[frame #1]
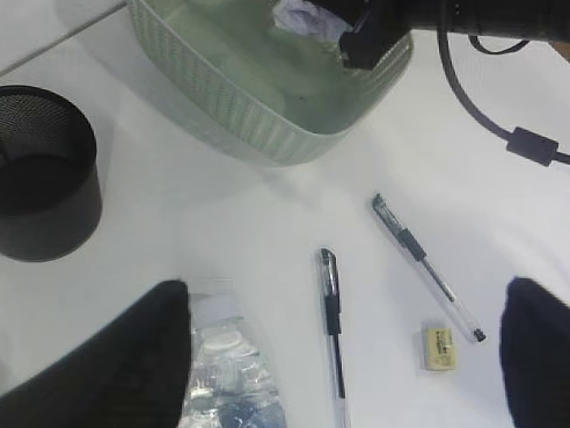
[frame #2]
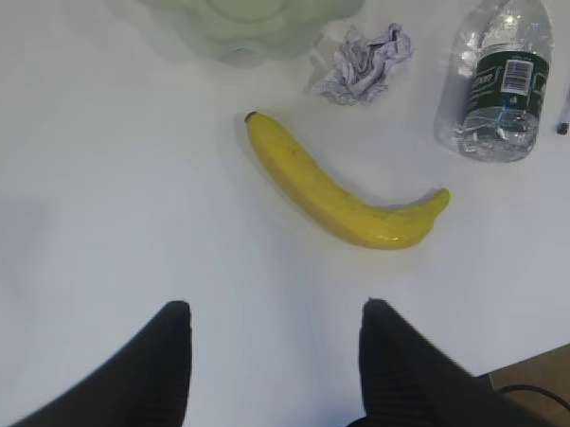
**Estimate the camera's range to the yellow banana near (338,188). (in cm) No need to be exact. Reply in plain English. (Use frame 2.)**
Maybe 39 centimeters.

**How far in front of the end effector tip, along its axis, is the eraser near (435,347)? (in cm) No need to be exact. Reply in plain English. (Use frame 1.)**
28 centimeters along the approach axis.

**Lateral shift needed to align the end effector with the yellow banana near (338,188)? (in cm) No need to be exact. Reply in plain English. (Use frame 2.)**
Maybe 6 centimeters to the right.

